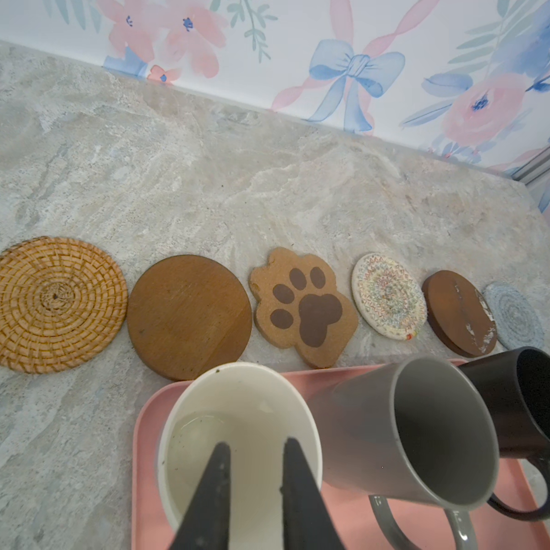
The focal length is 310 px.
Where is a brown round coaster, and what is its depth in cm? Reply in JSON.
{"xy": [189, 317], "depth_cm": 26.9}
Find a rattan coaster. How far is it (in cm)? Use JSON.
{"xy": [49, 294], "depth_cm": 24.3}
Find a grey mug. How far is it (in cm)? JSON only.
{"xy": [415, 396], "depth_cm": 22.9}
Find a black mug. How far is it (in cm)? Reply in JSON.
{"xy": [525, 417], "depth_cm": 23.6}
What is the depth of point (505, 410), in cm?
24.9
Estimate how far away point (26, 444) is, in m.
0.206
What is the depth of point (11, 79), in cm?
32.2
